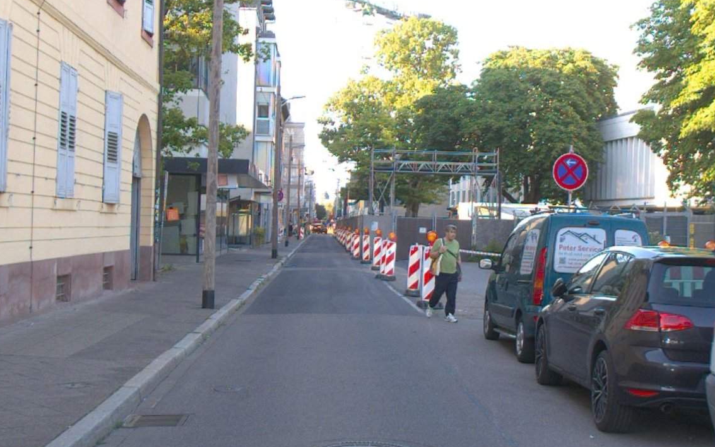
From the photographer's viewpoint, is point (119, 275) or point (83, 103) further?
point (119, 275)

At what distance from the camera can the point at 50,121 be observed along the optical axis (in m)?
15.2

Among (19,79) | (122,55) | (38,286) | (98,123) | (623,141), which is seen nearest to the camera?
(19,79)

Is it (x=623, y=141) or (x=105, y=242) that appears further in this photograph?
(x=623, y=141)

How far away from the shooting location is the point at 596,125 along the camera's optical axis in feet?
247

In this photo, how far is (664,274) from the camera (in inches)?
313

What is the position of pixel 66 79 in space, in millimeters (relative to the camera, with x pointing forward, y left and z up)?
(16131, 4617, 2173)

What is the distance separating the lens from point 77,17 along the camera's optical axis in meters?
16.4

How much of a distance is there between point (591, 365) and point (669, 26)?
38936mm

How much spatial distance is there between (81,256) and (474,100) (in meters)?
58.0

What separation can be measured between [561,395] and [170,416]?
147 inches

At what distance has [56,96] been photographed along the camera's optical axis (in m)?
15.6

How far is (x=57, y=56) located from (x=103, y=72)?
328 cm

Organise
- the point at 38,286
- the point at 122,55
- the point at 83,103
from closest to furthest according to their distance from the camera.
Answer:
the point at 38,286 → the point at 83,103 → the point at 122,55

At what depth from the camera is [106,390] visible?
8.83 metres

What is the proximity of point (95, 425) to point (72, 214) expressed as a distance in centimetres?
999

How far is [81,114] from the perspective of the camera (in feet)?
56.7

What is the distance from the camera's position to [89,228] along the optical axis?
59.3 ft

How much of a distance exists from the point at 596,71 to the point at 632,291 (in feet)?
222

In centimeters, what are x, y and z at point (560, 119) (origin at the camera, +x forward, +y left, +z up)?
(6967, -1383, 680)

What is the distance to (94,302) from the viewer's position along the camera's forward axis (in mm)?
17985

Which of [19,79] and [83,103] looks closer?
[19,79]

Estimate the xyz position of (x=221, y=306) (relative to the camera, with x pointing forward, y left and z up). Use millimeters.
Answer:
(18773, 2521, -1460)
